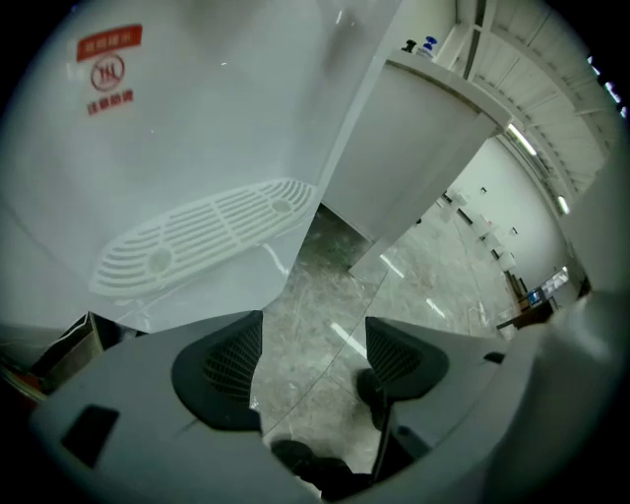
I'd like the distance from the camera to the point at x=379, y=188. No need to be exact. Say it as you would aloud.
forty-six centimetres
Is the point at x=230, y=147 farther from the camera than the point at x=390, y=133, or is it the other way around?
the point at x=390, y=133
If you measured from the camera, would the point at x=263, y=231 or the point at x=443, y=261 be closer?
the point at x=263, y=231
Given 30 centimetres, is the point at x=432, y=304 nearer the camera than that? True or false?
false
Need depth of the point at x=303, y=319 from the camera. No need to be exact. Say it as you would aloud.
fifty-one centimetres
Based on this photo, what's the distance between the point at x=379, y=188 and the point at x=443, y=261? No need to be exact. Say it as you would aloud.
one hundred twenty-six centimetres
